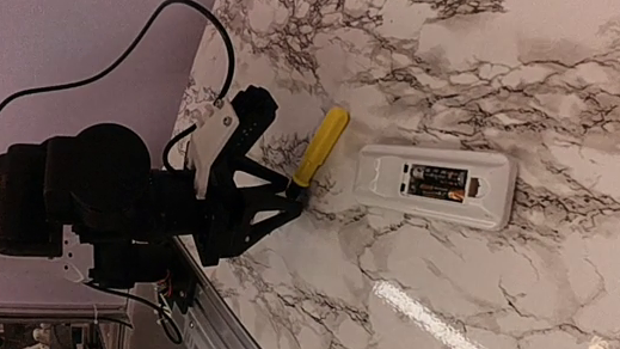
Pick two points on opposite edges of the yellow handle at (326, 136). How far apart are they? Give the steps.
Actual size ≈ 8.3 cm
Edges: (299, 184), (343, 109)
Size in the image = √((343 − 299)² + (184 − 109)²) = 87 px
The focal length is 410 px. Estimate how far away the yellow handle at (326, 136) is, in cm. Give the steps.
Depth = focal length × actual size ÷ size in the image = 410 × 8.3 ÷ 87 = 39.1 cm
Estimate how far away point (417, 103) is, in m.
0.313
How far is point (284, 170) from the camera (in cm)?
42.6
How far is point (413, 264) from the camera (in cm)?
30.3
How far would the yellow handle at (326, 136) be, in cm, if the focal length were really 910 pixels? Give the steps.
Depth = focal length × actual size ÷ size in the image = 910 × 8.3 ÷ 87 = 86.8 cm
